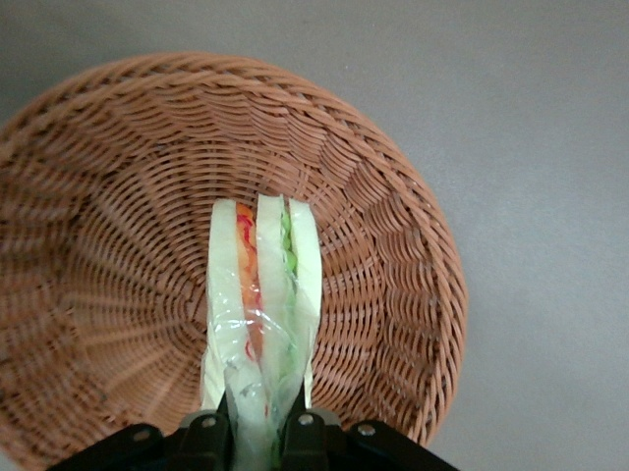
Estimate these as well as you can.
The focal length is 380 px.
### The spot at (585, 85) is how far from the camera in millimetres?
234 millimeters.

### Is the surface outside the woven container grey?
Yes, the surface around it is grey.

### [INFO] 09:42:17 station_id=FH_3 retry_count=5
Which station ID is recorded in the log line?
The station ID recorded is FH_3.

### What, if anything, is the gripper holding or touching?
The gripper is holding a sandwich in clear plastic wrap.

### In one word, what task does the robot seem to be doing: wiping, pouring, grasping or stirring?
Grasping

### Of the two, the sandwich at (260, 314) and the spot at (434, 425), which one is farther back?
The spot at (434, 425).

